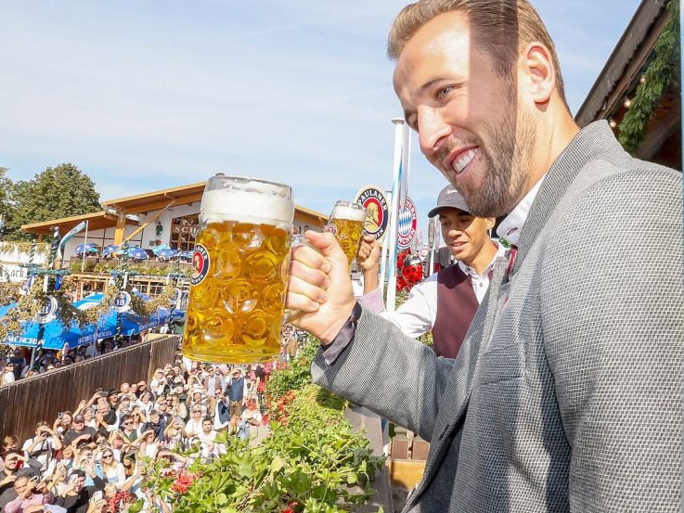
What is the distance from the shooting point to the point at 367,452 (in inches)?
98.8

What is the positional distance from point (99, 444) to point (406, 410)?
7722 mm

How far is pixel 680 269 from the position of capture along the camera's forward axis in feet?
2.11

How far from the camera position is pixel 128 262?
1147 inches

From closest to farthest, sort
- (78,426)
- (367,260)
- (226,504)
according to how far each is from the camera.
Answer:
(226,504), (367,260), (78,426)

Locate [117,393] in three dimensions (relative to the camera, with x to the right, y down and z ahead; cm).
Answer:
(-476, 291, 1228)

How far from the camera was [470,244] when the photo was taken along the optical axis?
3.20 meters

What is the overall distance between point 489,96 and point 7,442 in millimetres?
9943

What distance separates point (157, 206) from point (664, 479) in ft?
113

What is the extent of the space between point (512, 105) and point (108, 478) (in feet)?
25.1

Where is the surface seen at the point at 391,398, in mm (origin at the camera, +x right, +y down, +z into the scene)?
(126, 365, 1490)

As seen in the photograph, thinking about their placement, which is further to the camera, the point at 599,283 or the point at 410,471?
the point at 410,471

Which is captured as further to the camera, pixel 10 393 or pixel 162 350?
pixel 162 350

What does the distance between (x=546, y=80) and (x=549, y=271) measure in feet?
1.94

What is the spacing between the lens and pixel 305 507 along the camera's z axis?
1.77 metres

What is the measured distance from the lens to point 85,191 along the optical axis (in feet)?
189

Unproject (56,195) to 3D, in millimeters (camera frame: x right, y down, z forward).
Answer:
(-27617, -5915, 56028)

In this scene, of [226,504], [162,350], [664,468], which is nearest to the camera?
[664,468]

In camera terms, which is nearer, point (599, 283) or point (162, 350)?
point (599, 283)

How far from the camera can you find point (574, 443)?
2.27 feet

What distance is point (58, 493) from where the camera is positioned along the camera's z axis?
669 centimetres

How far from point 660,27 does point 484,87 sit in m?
2.02

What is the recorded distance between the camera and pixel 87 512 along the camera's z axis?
6.61 metres
